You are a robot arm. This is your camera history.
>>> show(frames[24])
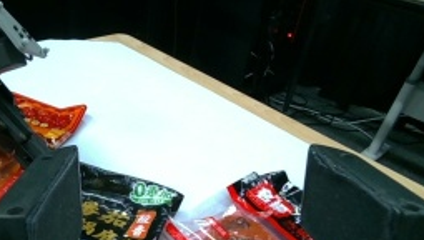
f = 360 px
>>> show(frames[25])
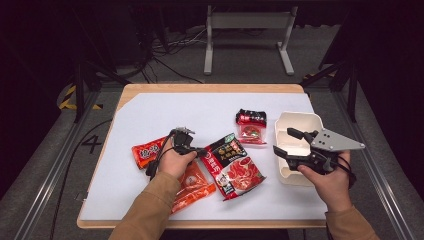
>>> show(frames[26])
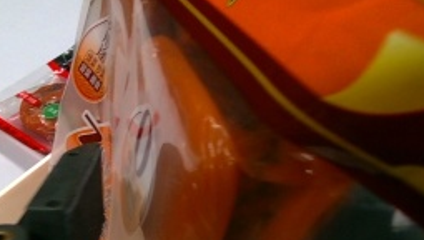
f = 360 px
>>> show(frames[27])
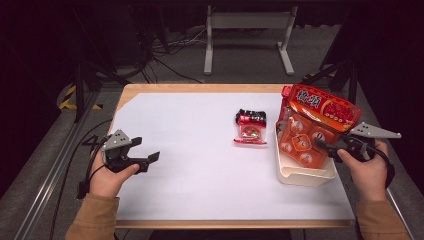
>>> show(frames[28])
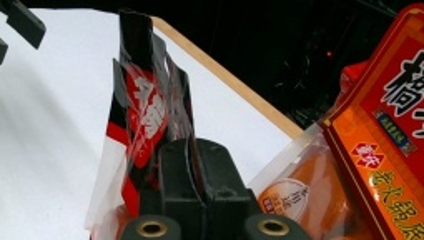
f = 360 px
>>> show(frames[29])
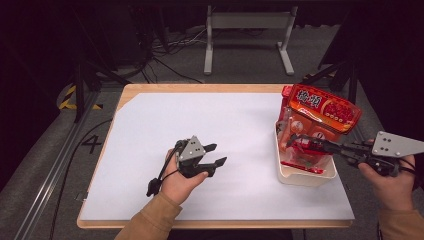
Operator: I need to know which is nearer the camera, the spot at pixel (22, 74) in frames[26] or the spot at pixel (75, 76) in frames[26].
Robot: spot at pixel (75, 76) in frames[26]
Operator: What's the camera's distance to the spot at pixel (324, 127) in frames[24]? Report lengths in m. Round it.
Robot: 1.9
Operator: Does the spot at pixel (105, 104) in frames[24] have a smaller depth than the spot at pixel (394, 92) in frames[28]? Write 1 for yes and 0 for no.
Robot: 0
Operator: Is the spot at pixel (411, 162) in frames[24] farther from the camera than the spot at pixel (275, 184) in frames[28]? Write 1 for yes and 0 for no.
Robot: 1
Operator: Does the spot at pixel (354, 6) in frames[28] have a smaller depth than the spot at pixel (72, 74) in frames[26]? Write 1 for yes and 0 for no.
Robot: 0
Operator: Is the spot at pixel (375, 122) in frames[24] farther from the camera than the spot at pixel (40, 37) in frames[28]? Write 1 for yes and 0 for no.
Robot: 1
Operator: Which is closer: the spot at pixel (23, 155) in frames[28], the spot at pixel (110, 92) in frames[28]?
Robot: spot at pixel (23, 155) in frames[28]
